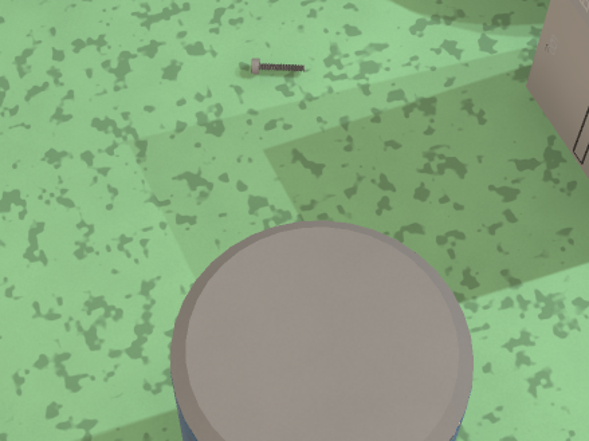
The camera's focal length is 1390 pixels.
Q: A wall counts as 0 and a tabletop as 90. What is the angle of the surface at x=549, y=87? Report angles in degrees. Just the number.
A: 0
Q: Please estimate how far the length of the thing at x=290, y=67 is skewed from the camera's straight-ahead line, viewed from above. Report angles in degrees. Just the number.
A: 88
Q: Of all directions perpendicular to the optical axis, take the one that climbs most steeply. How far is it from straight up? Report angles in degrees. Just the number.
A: 62
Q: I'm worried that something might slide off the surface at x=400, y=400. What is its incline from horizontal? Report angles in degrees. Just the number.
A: 0
